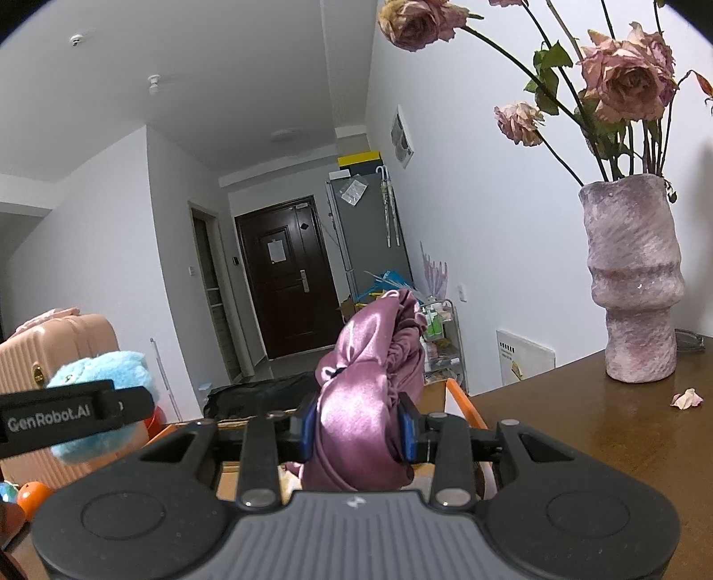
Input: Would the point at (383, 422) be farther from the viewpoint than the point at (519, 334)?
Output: no
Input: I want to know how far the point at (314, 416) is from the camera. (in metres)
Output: 0.107 m, roughly.
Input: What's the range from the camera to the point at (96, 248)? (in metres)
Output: The point at (96, 248) sits about 2.152 m away.
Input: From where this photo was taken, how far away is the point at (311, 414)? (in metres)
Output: It's about 0.105 m away.
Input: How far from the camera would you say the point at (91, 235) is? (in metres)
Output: The camera is 2.133 m from the point at (91, 235).
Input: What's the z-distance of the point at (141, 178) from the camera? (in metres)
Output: Somewhere near 2.120 m.
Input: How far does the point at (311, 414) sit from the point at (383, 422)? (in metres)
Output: 0.023 m
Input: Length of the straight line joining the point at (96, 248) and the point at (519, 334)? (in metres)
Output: Just about 3.093 m.
